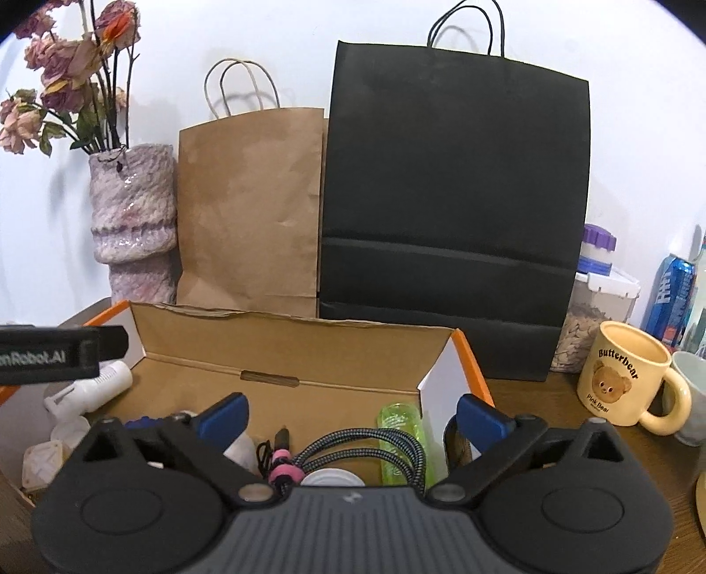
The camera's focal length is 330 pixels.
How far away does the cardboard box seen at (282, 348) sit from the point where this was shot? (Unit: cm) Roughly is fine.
29 centimetres
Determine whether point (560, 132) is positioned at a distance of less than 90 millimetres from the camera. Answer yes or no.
No
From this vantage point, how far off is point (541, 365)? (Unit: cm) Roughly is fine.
31 centimetres
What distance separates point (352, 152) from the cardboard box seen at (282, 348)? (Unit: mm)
187 millimetres
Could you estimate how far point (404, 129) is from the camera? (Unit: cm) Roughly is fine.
25 centimetres
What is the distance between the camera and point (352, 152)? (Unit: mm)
266 millimetres
